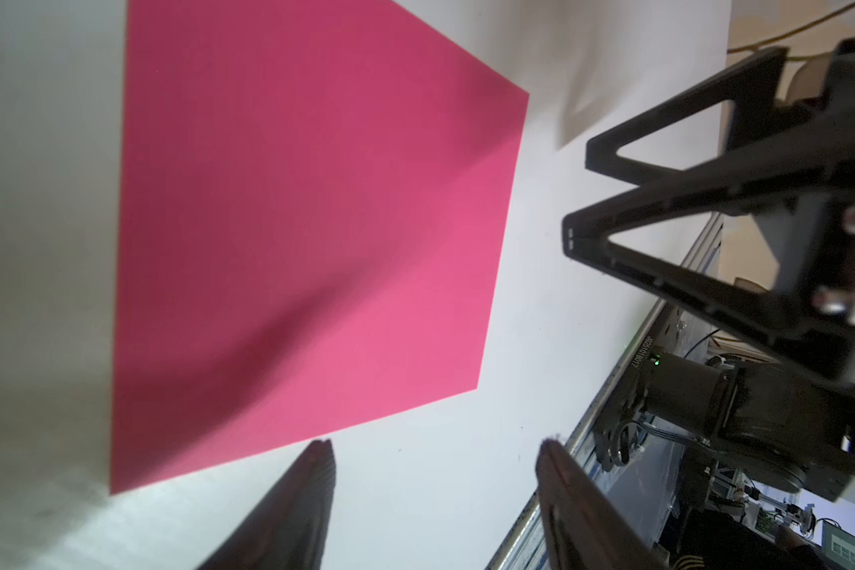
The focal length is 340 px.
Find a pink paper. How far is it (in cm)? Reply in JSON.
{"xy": [322, 136], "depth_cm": 10.6}
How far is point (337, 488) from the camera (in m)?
0.136
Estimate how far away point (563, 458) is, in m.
0.084
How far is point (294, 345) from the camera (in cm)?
11.3
